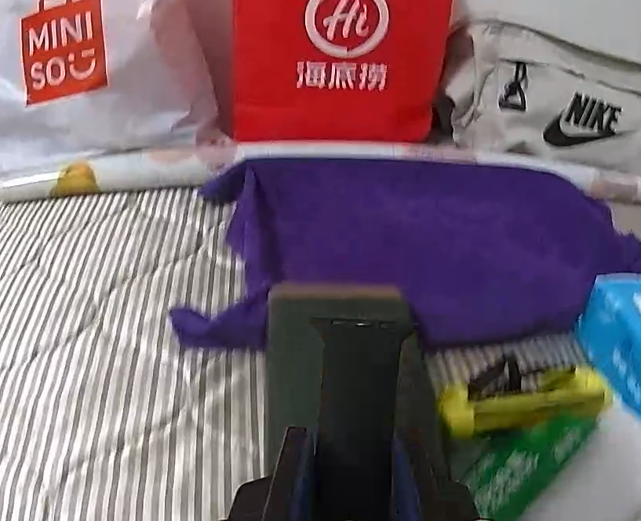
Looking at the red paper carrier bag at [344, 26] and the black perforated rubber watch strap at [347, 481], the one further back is the red paper carrier bag.
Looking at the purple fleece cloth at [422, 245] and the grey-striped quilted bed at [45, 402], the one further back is the purple fleece cloth.
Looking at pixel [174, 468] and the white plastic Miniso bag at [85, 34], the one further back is the white plastic Miniso bag at [85, 34].
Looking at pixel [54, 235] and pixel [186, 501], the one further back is pixel [54, 235].
